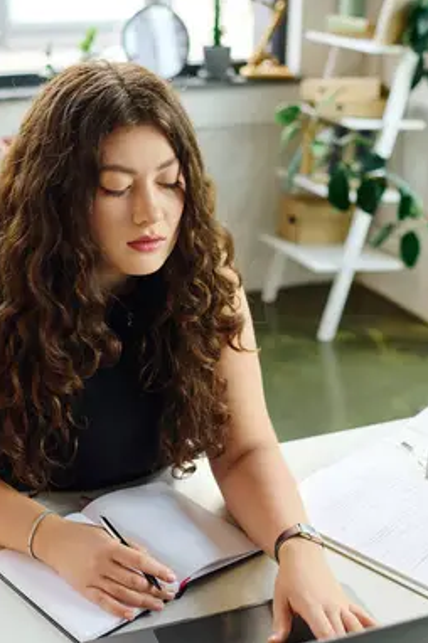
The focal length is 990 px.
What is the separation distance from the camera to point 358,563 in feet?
3.95

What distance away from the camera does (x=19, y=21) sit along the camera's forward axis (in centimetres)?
391

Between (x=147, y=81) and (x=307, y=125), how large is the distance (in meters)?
2.72

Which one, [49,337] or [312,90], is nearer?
[49,337]

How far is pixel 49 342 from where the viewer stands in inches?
49.4

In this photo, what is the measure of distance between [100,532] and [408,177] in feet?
10.2

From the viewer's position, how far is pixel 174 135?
1220mm

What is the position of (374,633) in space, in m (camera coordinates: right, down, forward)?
(0.13, 0.25, 0.78)

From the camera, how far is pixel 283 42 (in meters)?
4.16

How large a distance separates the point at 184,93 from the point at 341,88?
0.60 m

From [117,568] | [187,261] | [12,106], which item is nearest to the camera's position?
[117,568]

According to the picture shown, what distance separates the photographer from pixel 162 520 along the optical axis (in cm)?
125

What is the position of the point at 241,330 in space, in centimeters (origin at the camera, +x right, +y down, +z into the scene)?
(4, 1, 142)

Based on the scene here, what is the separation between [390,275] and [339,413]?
1182 mm

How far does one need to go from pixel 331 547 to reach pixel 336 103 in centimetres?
274

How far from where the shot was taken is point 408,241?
11.8 ft

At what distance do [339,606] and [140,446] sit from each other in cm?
44

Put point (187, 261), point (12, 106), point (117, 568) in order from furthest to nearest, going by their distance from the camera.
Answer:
point (12, 106)
point (187, 261)
point (117, 568)

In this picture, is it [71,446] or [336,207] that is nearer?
[71,446]

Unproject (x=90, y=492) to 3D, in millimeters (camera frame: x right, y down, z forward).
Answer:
(-172, 237, 1361)

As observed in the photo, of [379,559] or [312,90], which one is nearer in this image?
[379,559]

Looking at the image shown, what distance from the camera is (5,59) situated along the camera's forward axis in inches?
152

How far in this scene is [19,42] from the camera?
3917 mm
